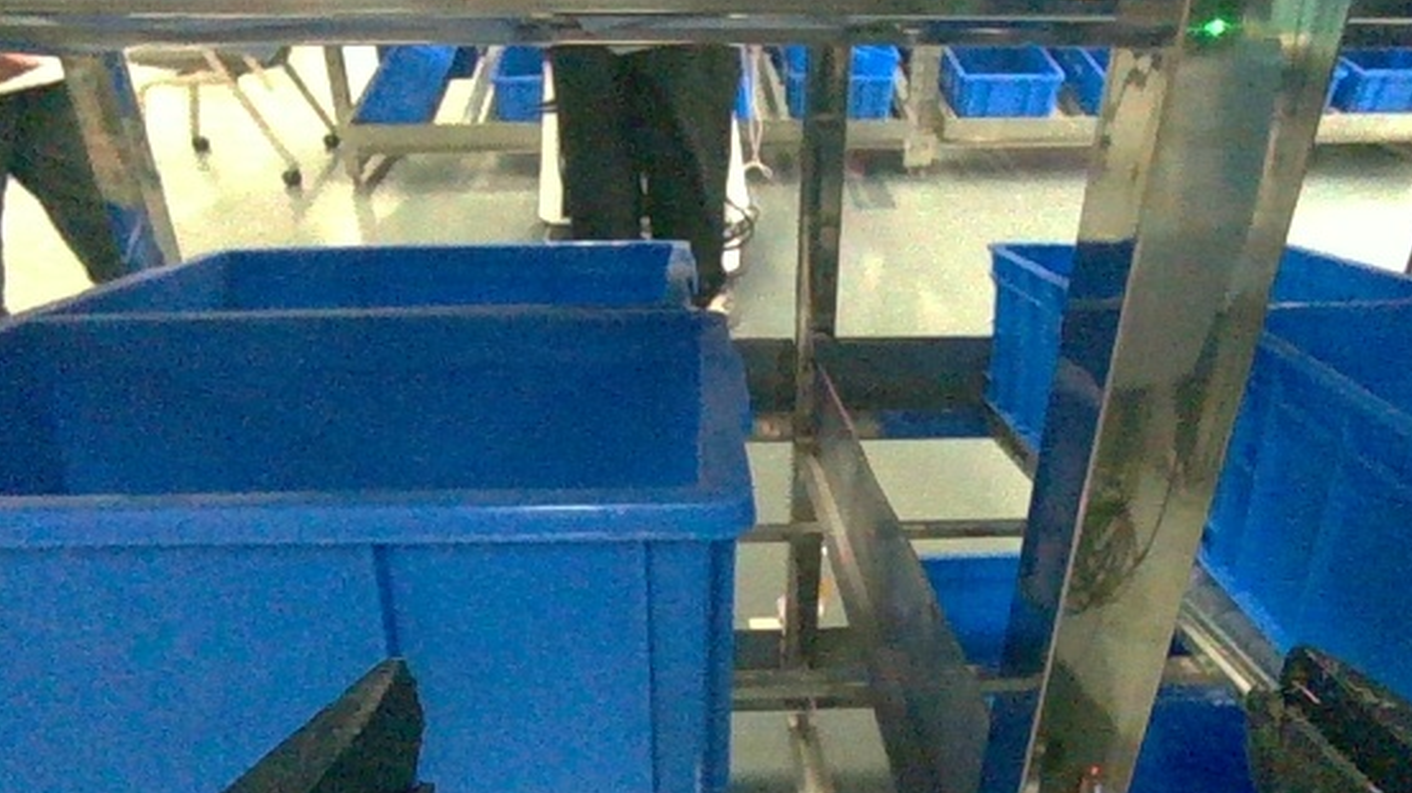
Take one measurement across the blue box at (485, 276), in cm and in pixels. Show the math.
True span ≈ 48.1 cm
Edge pixels: (115, 282), (693, 273)
Span in the image = √((693 − 115)² + (282 − 273)²) = 578 px
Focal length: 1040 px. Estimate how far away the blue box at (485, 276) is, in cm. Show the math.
Distance = focal length × true span ÷ span in the image = 1040 × 48.1 ÷ 578 = 86.5 cm
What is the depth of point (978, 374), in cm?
111.5
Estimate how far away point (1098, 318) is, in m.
0.269
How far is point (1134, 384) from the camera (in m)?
0.267
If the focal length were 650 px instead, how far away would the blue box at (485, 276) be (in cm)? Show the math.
Distance = focal length × true span ÷ span in the image = 650 × 48.1 ÷ 578 = 54.1 cm
